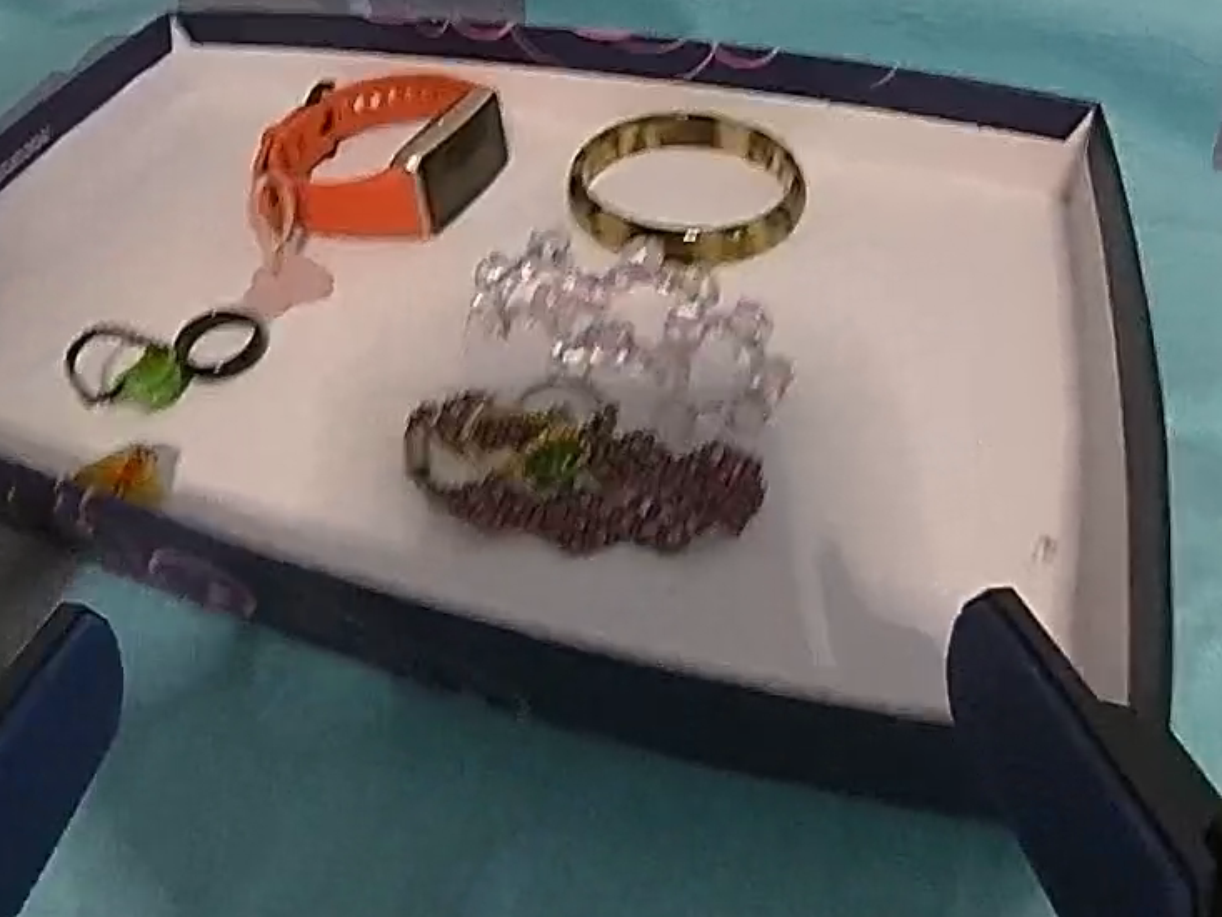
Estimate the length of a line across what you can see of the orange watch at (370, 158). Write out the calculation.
True size ~ 6.7 cm
Edge pixels: (254, 168), (505, 148)
Apparent size = sqrt((505 - 254)**2 + (168 - 148)**2) = 252 px
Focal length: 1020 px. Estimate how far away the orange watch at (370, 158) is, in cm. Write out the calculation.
Distance = focal length * true size / apparent size = 1020 * 6.7 / 252 = 27.1 cm
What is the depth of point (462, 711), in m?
0.161
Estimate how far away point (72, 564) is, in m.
0.189
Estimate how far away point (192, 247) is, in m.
0.264
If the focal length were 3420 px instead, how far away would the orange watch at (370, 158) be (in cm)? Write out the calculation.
Distance = focal length * true size / apparent size = 3420 * 6.7 / 252 = 90.9 cm
